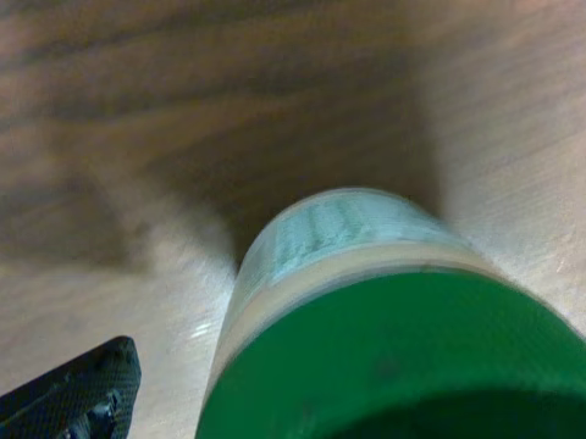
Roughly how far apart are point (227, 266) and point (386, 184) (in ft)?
0.17

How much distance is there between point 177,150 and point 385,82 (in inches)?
2.31

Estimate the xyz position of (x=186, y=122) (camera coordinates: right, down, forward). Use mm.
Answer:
(-28, -26, 107)

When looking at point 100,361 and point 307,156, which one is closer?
point 100,361

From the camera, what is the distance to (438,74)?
10.4 centimetres

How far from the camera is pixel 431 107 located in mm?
107

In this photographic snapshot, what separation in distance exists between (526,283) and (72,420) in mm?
128

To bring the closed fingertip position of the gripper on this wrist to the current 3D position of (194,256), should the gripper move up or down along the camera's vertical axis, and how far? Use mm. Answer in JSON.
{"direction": "up", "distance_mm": 23}

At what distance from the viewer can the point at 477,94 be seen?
0.11 meters

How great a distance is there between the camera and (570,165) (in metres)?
0.11

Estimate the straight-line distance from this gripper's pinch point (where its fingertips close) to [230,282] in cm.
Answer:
3.9

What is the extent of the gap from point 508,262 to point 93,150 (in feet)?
0.41

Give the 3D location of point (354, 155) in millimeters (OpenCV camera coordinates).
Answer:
(17, -18, 110)

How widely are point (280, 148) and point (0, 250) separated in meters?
0.08

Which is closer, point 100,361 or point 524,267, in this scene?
point 100,361

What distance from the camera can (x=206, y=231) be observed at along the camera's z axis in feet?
0.38

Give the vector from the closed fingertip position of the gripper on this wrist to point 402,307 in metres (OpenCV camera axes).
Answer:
(0.010, -0.020, -0.034)

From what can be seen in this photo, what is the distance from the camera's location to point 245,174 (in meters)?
0.11

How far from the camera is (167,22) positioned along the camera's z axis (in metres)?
0.10

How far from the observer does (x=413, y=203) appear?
0.375ft

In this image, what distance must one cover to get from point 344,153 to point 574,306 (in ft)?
0.31

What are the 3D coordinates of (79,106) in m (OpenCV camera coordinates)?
(-0.054, -0.029, 0.105)

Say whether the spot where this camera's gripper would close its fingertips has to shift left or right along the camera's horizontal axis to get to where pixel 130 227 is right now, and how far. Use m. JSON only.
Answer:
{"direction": "left", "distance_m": 0.052}

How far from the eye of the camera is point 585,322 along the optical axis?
0.422 ft

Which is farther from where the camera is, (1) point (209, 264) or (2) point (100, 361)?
(1) point (209, 264)
